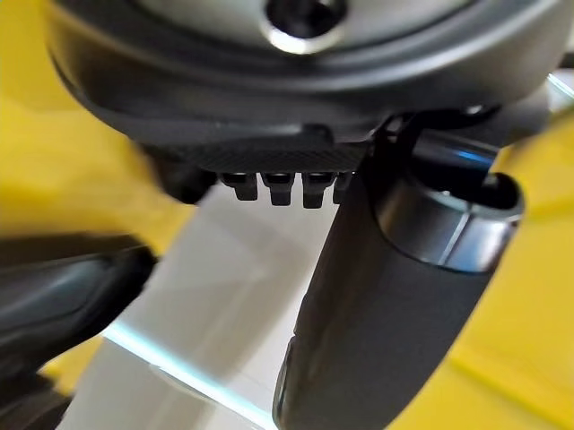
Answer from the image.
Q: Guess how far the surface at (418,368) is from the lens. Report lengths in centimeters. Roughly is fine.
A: 7 cm
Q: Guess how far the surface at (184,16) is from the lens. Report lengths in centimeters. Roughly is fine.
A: 4 cm
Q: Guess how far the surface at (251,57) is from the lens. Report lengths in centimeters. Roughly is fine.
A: 5 cm
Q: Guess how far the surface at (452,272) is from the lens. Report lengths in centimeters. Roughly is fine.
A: 6 cm
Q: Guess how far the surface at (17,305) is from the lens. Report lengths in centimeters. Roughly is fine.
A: 16 cm
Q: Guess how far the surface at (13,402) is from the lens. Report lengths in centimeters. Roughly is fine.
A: 21 cm
